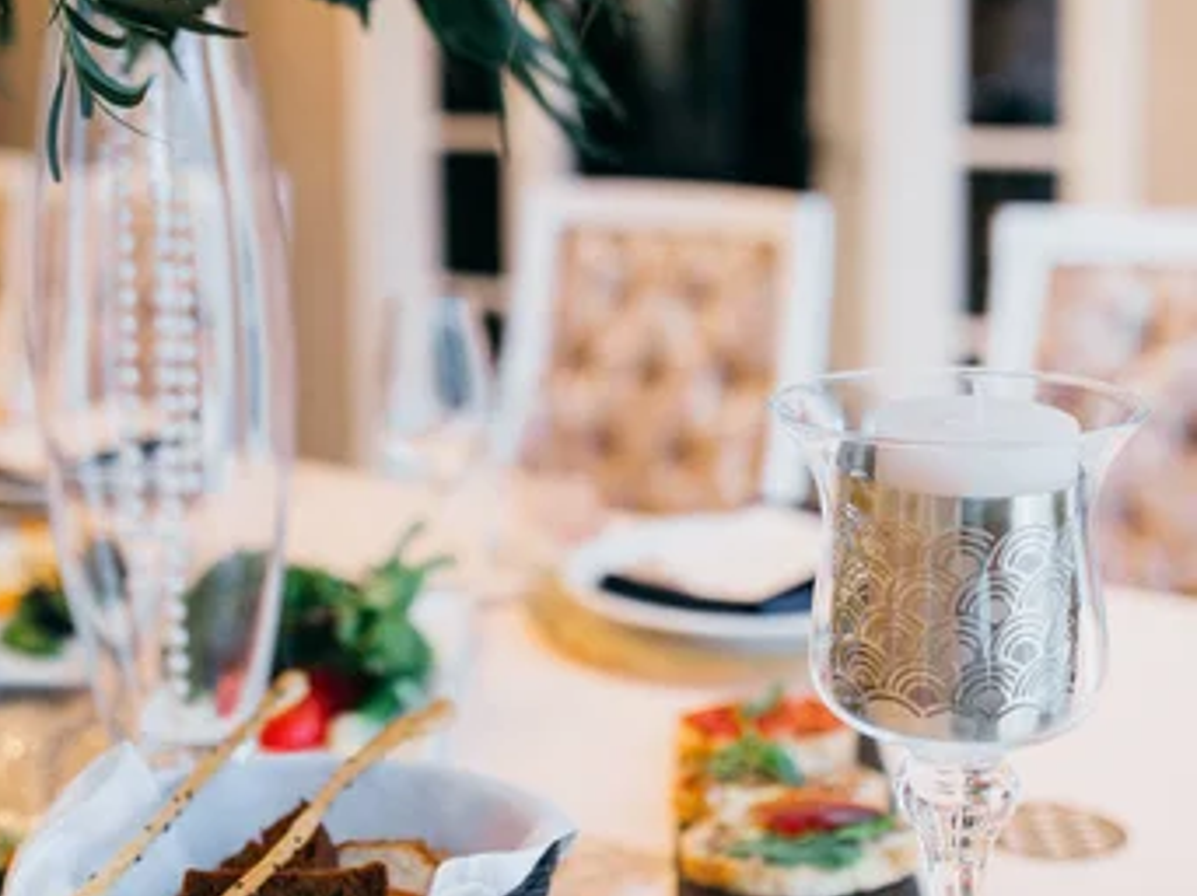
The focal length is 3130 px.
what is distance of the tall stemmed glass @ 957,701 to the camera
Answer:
Roughly 1.13 m
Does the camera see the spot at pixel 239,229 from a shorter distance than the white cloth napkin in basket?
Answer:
Nope
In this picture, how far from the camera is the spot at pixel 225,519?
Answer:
Roughly 1.50 m
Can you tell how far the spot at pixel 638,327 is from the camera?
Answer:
Roughly 2.45 m
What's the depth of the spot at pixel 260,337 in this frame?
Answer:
Roughly 1.52 m
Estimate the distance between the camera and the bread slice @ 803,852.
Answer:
Roughly 1.35 m
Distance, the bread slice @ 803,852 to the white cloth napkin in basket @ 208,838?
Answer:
Roughly 0.27 m
